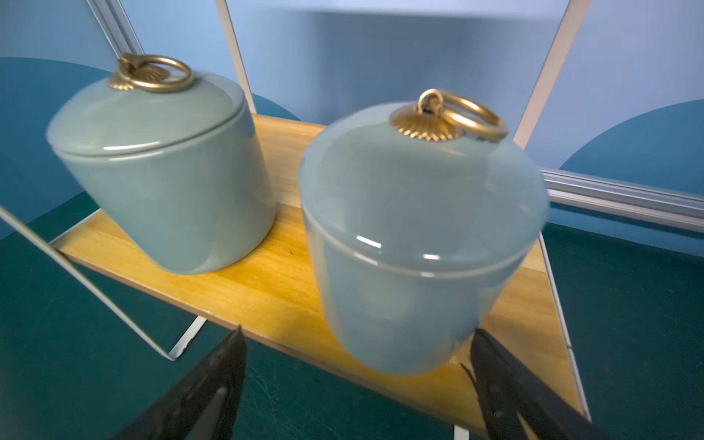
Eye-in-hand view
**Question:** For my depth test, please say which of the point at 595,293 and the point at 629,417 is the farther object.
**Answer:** point at 595,293

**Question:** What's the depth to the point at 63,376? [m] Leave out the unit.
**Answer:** 0.248

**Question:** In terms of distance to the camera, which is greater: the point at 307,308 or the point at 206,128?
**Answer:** point at 307,308

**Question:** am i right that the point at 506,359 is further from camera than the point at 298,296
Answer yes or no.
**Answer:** No

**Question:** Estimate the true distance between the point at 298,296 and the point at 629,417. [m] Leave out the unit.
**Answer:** 0.322

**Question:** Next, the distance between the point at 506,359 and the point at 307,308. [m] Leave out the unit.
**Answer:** 0.087

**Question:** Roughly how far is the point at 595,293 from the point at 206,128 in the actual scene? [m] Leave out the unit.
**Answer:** 0.440

